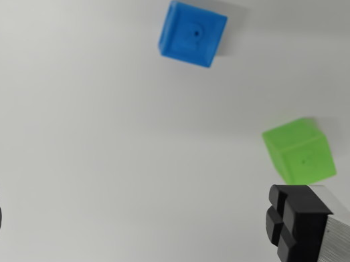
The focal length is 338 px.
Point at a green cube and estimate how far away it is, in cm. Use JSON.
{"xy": [300, 151], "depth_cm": 37.5}
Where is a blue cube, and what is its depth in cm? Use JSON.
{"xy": [192, 32], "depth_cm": 34.3}
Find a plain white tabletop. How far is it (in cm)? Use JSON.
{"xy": [55, 75], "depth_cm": 40.8}
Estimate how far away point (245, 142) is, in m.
0.431
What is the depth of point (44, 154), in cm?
44.0
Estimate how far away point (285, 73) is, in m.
0.403
